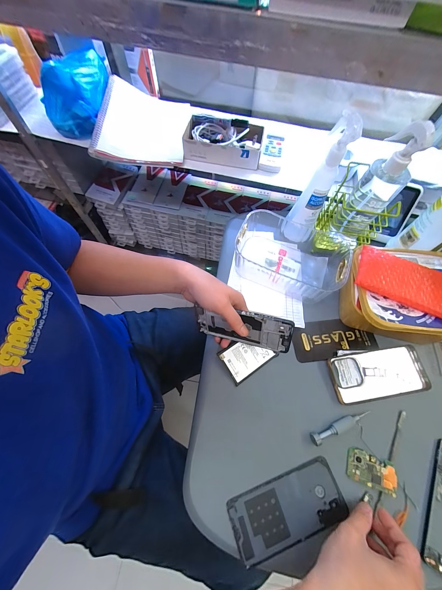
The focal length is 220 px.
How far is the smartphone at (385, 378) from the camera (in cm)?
39.5
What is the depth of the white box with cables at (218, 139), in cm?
53.2
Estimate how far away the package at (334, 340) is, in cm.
42.3
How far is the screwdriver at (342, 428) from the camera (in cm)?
35.5
